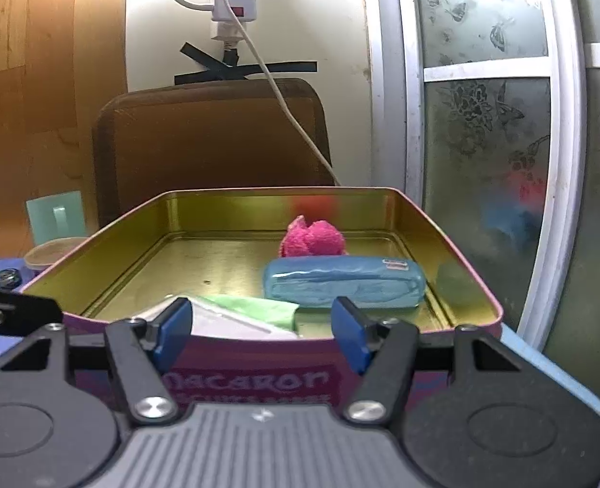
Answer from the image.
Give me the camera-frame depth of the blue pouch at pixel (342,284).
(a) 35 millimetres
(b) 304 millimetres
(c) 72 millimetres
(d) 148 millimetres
b
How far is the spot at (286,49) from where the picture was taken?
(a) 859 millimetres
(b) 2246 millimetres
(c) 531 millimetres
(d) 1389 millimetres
c
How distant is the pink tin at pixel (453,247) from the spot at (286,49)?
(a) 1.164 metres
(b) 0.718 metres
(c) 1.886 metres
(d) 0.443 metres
d
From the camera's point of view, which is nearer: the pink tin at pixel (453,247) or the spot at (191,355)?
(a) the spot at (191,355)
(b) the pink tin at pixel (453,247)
a
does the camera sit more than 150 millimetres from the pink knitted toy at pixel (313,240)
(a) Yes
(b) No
a
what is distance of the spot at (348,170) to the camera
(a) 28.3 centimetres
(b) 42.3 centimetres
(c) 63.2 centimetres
c
